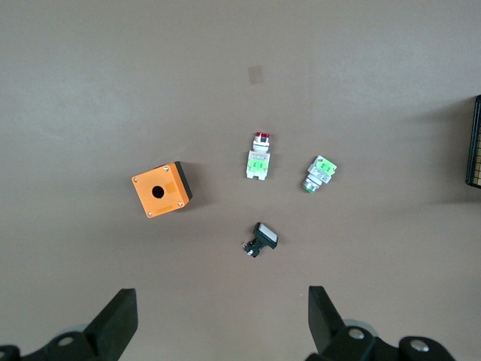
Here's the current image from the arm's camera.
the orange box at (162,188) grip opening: 8.7 centimeters
